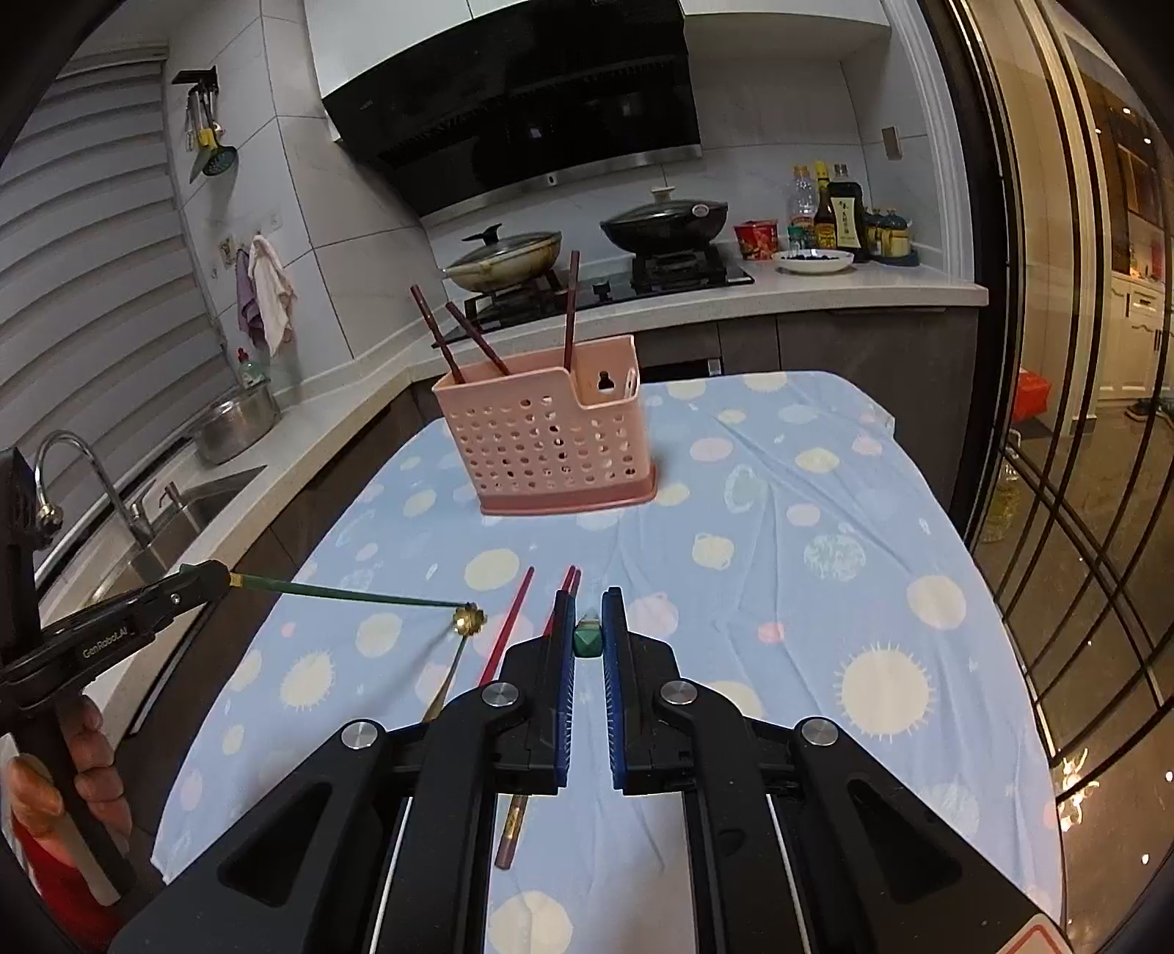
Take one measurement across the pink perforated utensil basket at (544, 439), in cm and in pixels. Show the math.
Real size ~ 15.8 cm
Edge pixels: (531, 352), (557, 513)
Size in pixels = sqrt((557 - 531)**2 + (513 - 352)**2) = 163 px
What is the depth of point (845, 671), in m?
0.236
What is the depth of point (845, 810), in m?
0.043
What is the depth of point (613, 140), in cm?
97.8
